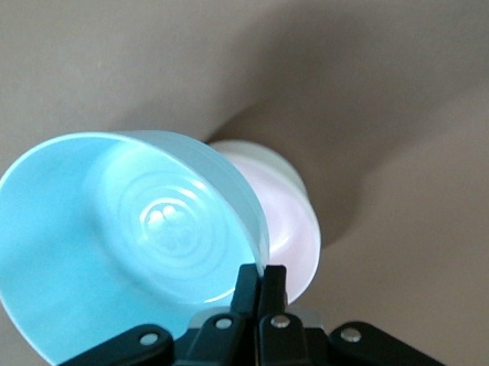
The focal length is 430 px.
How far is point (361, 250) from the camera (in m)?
0.32
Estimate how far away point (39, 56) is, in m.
0.29
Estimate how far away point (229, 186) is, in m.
0.16
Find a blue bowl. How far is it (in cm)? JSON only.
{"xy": [117, 240], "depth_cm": 20.9}
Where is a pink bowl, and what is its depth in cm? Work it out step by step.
Location: (286, 224)
Endpoints: (246, 141), (313, 277)
Span in pixels = √((313 - 246)² + (277 - 141)²) = 152 px
Actual span ≈ 9.8 cm
Depth = focal length × actual span / span in pixels = 430 × 9.8 / 152 = 27.7 cm
